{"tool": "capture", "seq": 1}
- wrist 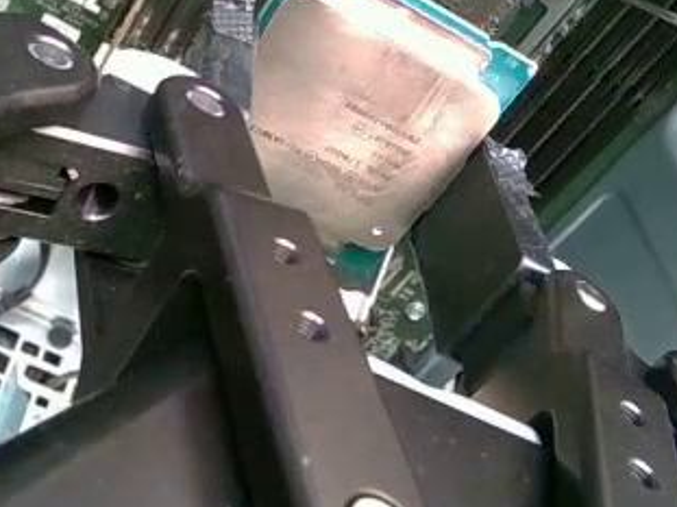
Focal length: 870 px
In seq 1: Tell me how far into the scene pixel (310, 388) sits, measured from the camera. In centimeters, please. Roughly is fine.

Approximately 7 cm

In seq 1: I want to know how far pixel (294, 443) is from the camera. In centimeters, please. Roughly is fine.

Approximately 6 cm

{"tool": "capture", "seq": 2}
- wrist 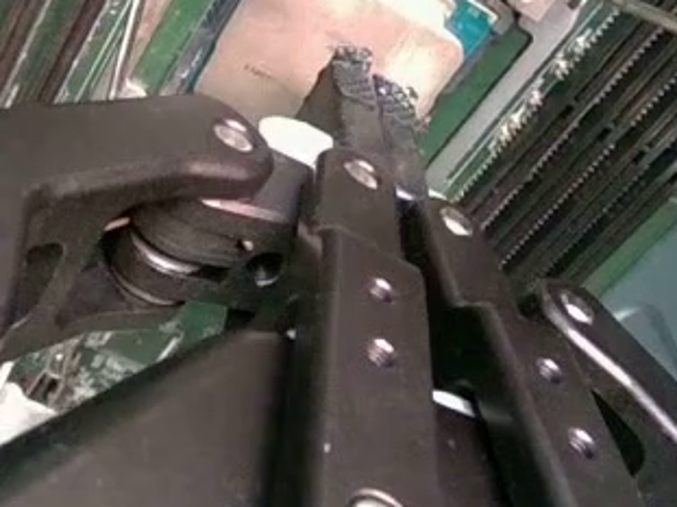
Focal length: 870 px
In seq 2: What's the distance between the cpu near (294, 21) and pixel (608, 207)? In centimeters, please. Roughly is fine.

Approximately 8 cm

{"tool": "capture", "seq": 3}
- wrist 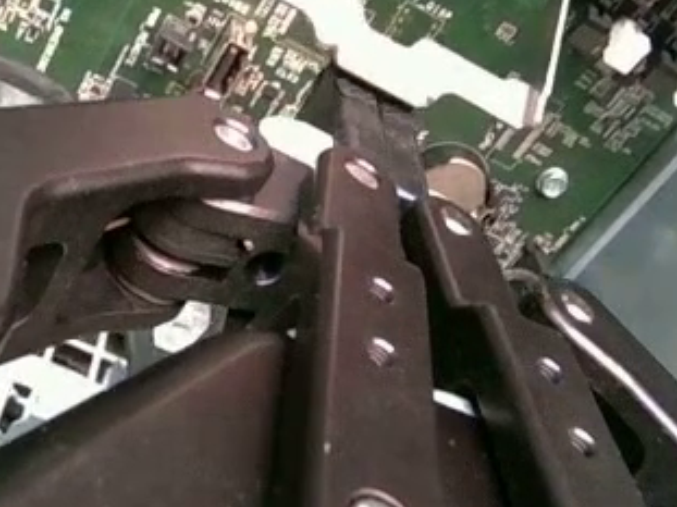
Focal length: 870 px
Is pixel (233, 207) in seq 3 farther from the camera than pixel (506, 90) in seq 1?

Nope

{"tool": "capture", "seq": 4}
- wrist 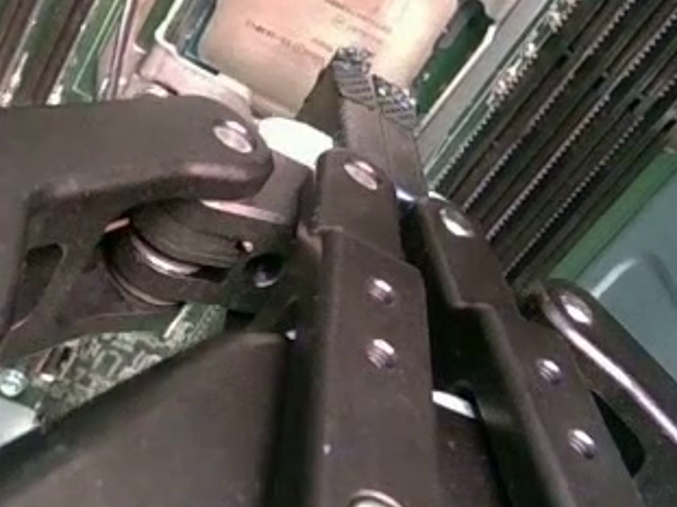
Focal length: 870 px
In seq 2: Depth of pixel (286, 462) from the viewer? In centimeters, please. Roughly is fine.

Approximately 7 cm

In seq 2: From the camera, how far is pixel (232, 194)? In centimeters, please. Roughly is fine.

Approximately 11 cm

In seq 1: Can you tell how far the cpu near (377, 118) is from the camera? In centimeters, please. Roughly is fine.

Approximately 14 cm

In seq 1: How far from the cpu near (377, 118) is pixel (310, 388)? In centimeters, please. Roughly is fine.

Approximately 8 cm

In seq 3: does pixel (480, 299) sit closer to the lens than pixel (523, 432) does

Nope

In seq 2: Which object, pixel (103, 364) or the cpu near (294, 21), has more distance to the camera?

Pixel (103, 364)

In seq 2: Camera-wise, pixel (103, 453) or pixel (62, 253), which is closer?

Pixel (103, 453)

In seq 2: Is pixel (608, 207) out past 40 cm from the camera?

Nope

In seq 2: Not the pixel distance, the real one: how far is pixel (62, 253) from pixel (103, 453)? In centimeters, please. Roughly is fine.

Approximately 4 cm

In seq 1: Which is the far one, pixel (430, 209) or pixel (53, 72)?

Pixel (430, 209)

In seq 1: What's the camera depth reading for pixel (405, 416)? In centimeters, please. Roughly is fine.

Approximately 9 cm

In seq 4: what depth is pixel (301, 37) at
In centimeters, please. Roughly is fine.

Approximately 17 cm

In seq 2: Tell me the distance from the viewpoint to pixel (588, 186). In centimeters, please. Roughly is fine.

Approximately 19 cm

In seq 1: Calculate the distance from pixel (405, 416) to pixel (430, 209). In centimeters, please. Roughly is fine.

Approximately 8 cm

